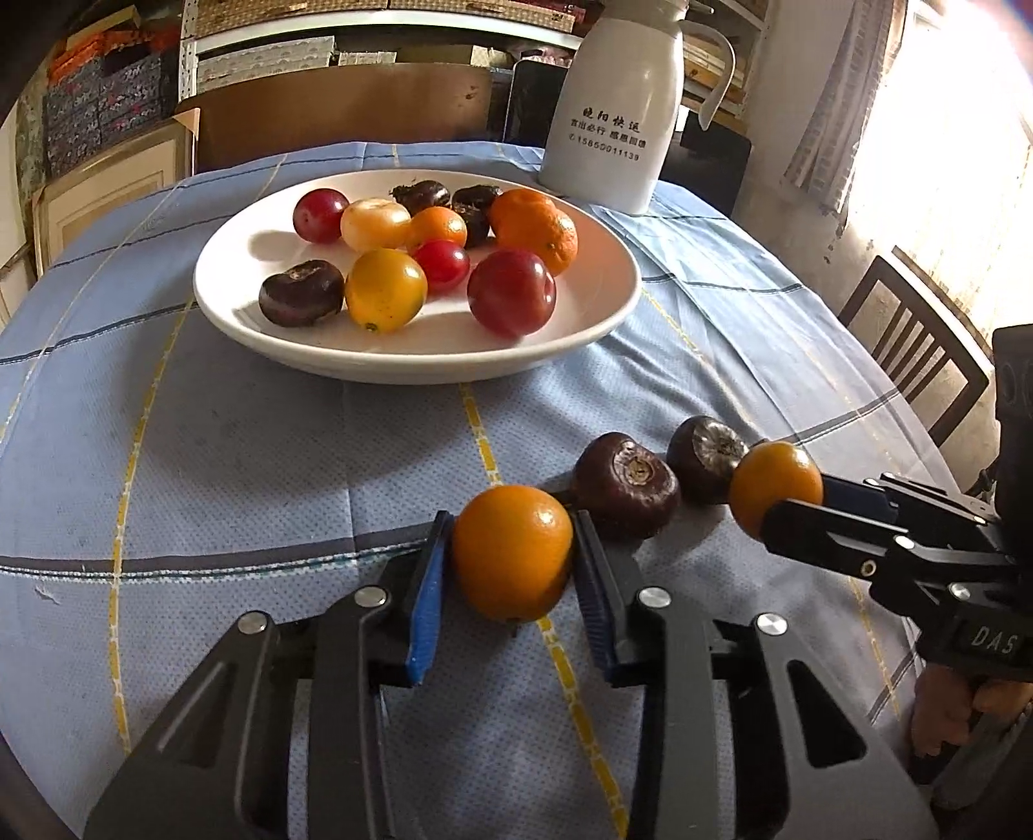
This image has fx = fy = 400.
Depth-wise, of the white jug at x=614, y=117 and the orange at x=514, y=535, the nearer is the orange.
The physical width of the orange at x=514, y=535 comes out to 32 millimetres.
The distance from the camera to the white plate at x=231, y=258 comes out to 173 millimetres.
The estimated distance from the white jug at x=614, y=117 to the orange at x=514, y=535 is 415 millimetres.
